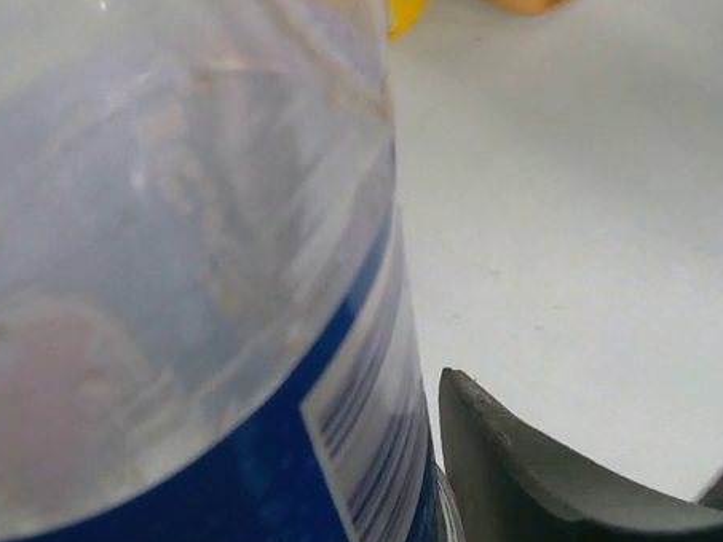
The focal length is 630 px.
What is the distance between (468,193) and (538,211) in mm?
35

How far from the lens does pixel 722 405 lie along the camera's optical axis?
0.282 m

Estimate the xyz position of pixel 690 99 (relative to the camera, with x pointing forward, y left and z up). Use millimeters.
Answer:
(295, -152, 79)

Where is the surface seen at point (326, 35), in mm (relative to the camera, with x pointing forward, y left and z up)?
(306, 17, 113)

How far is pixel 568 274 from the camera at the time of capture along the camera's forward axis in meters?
0.300

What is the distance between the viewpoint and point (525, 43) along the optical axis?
312 mm

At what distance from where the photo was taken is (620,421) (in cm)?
29.0

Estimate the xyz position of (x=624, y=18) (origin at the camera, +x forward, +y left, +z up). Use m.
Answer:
(0.303, -0.124, 0.119)

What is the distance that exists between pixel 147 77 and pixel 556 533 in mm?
261

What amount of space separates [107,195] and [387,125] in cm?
14.1

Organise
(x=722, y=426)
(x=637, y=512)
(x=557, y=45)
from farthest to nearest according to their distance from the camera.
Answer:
(x=557, y=45) → (x=722, y=426) → (x=637, y=512)

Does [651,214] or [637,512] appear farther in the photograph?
[651,214]

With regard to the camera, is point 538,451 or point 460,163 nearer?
point 538,451

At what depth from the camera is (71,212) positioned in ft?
0.820

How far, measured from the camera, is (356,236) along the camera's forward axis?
0.981 ft

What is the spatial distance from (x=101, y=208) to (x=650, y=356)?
253 mm

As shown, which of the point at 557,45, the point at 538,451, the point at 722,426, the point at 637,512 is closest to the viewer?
the point at 637,512

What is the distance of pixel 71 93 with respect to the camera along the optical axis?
26.2 cm

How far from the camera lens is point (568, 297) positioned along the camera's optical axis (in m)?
0.300

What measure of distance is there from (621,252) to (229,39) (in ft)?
0.677

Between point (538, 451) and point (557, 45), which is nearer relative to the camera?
point (538, 451)

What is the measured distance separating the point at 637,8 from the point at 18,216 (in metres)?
0.289

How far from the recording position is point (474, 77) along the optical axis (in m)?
0.317
